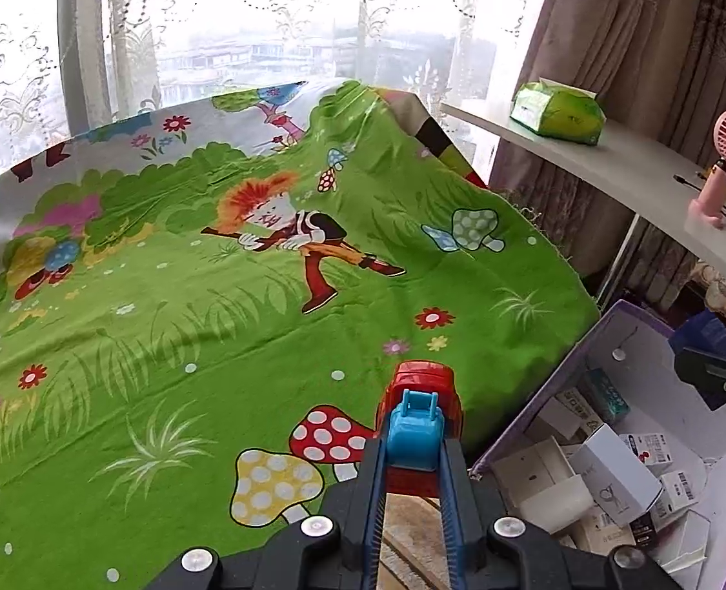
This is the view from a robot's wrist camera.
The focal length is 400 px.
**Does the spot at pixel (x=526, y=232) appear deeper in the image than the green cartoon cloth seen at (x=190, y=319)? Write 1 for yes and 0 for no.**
1

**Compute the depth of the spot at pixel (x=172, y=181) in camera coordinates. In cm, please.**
51.2 centimetres

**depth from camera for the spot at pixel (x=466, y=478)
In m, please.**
0.090 metres

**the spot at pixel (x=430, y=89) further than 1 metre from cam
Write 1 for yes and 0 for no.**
0

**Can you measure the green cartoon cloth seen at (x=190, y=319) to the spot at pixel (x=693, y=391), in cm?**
55.2 centimetres

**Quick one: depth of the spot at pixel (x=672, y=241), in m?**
1.132 metres

